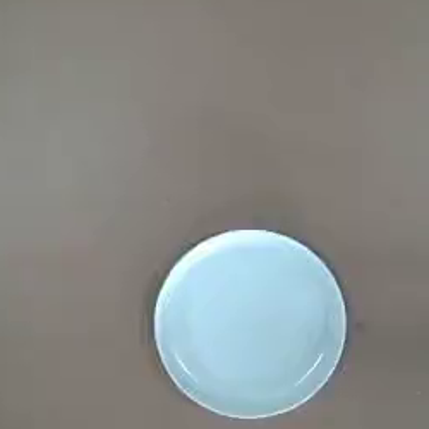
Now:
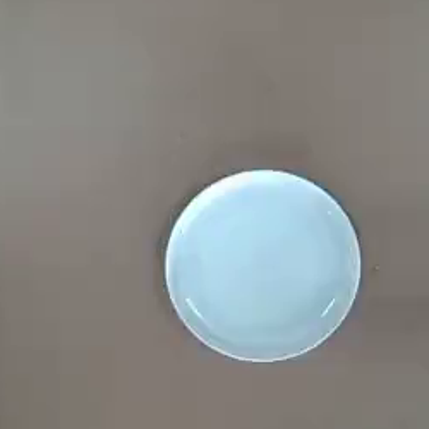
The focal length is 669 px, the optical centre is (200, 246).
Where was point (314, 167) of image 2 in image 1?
[300, 225]
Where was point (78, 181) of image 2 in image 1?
[69, 243]
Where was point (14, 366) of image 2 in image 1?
[7, 427]
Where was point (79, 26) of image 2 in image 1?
[69, 95]
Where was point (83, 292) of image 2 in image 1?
[74, 352]
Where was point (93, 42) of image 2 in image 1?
[83, 110]
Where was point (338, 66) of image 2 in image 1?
[318, 128]
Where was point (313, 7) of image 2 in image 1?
[292, 74]
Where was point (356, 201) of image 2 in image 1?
[340, 258]
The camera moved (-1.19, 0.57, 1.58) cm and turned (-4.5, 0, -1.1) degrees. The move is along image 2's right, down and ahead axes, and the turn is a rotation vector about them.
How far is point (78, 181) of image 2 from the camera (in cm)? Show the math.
Same point in image 1: (69, 243)
Lens distortion: small
With the camera's turn undone = (69, 243) rotated by (4.5, 0, 1.1) degrees = (69, 188)
Shift in x = 69 − 78 = -9 px, too small to triangulate
Depth ≈ 64.8 cm
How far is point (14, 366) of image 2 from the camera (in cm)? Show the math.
Same point in image 1: (7, 427)
Lens distortion: small
With the camera's turn undone = (7, 427) rotated by (4.5, 0, 1.1) degrees = (8, 368)
Shift in x = 8 − 14 = -6 px, too small to triangulate
Depth ≈ 67.8 cm
